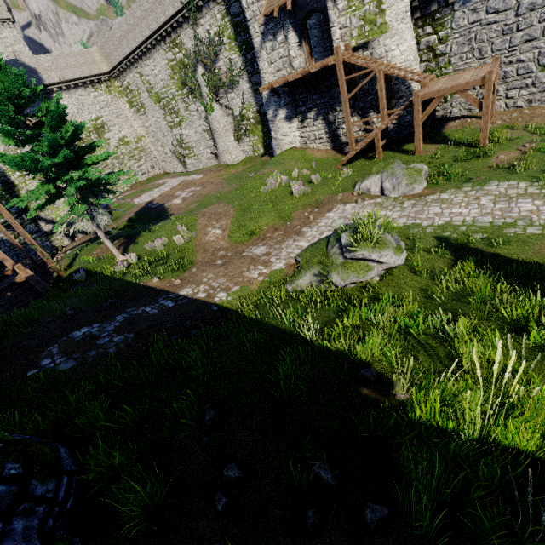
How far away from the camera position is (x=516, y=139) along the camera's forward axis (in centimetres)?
1356

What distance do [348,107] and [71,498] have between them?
71.0ft

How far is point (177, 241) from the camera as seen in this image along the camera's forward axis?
50.7 ft

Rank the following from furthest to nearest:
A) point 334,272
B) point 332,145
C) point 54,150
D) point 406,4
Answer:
point 332,145 > point 406,4 > point 54,150 > point 334,272

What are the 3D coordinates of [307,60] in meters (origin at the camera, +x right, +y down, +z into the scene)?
(2.60, -15.62, 20.03)

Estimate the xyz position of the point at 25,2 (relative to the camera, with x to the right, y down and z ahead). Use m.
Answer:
(-63.78, -69.95, 70.50)

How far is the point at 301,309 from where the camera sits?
7.71 m

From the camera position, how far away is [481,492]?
10.1 feet

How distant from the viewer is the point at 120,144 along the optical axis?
1463 inches

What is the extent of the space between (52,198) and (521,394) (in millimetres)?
19039

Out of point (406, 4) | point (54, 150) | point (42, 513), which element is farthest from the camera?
point (406, 4)

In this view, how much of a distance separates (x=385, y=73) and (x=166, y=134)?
96.9ft

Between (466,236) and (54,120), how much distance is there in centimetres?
1791

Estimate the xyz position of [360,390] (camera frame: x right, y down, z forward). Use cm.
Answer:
(156, 209, 482)

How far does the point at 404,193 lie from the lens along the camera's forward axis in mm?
12969

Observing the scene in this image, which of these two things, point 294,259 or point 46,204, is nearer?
point 294,259

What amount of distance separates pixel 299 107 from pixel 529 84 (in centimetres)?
1426

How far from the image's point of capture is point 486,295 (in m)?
6.50

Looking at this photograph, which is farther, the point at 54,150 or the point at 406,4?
the point at 406,4

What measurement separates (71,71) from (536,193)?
4478 cm

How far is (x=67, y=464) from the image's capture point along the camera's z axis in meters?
4.79

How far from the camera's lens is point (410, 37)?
53.4 ft

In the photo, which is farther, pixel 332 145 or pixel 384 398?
pixel 332 145
